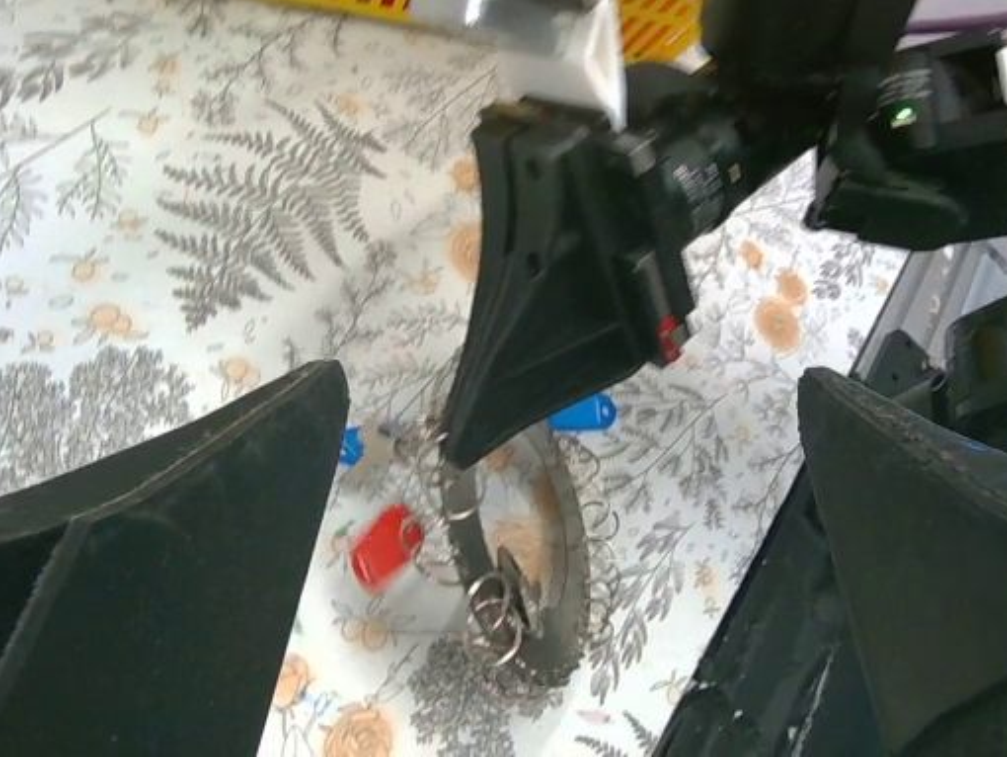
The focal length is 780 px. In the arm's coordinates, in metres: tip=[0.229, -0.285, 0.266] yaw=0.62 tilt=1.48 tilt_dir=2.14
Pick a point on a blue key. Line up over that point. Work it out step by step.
Blue key: at (595, 420)
Spot straight below the gripper: (303, 611)
Gap right in the image ~ 0.128 m
Gap up in the image ~ 0.105 m
Image right, in the arm's axes = (cos(yaw), sin(yaw)) = (cos(0.62), sin(0.62)) = (0.814, 0.581)
Image up, in the arm's axes = (-sin(yaw), cos(yaw)) = (-0.581, 0.814)
Move = gap right * image right + gap up * image up = 0.128 * (0.814, 0.581) + 0.105 * (-0.581, 0.814) = (0.043, 0.160) m
Goal = tip + move = (0.229, -0.285) + (0.043, 0.160) = (0.272, -0.125) m
Distance to move = sqrt(0.043**2 + 0.160**2) = 0.166 m
Lined up before moving (within 0.02 m)? 0.166 >= 0.02, so no
